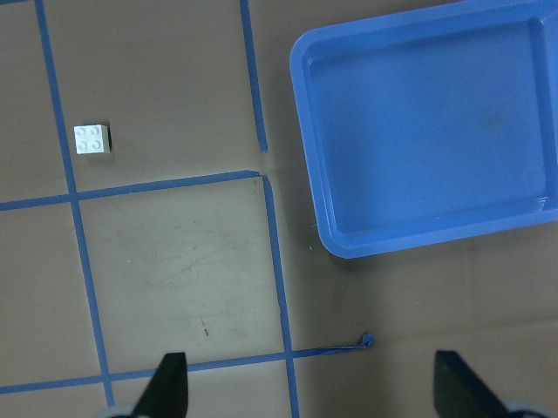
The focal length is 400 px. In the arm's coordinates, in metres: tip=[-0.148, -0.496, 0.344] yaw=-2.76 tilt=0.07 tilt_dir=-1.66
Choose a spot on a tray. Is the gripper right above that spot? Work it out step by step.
Tray: pixel (427, 104)
Where the gripper would land: (284, 242)
Offset right in the picture: about 0.179 m
Offset up in the picture: about 0.167 m
Picture right, in the arm's axes = (cos(yaw), sin(yaw)) = (cos(-2.76), sin(-2.76)) = (-0.928, -0.372)
Picture up, in the arm's axes = (-sin(yaw), cos(yaw)) = (0.372, -0.928)
Move = offset right * picture right + offset up * picture up = 0.179 * (-0.928, -0.372) + 0.167 * (0.372, -0.928) = (-0.104, -0.222) m
Target = tip + move = (-0.148, -0.496) + (-0.104, -0.222) = (-0.252, -0.718) m
Distance to move = sqrt((-0.104)^2 + (-0.222)^2) = 0.245 m
Lined up (within 0.02 m)? 0.245 >= 0.02, so no
